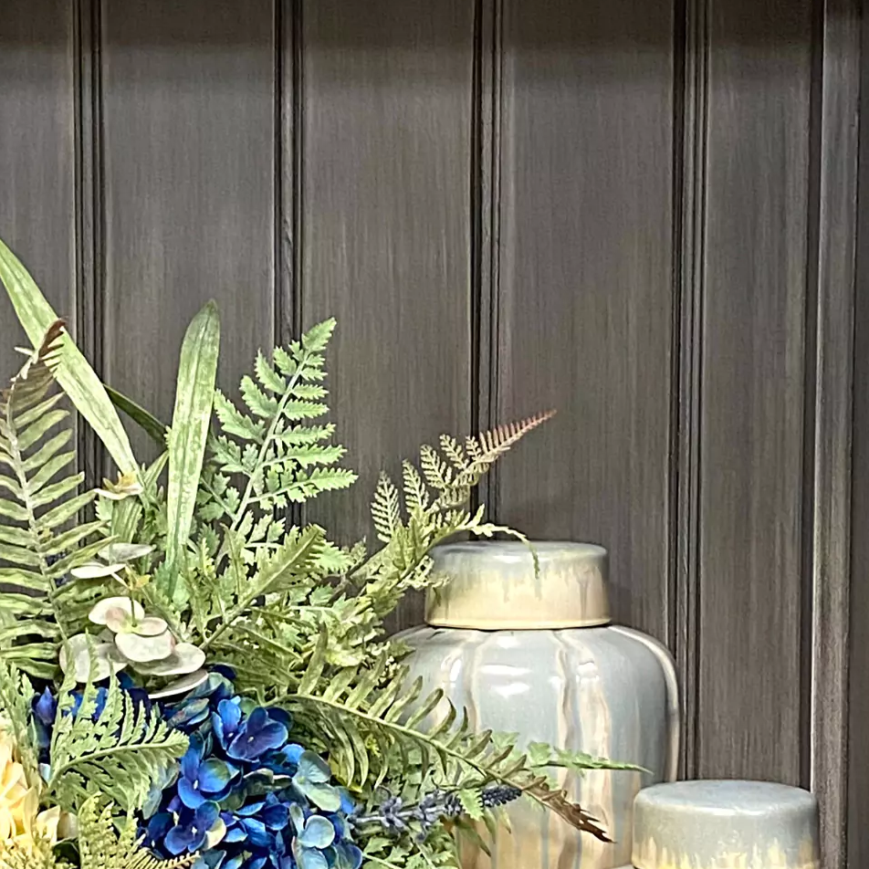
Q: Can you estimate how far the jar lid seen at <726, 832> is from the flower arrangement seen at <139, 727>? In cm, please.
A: 34.2 centimeters.
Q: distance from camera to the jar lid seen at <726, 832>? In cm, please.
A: 163.4 centimeters.
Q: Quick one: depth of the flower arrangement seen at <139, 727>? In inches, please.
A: 61.4 inches.
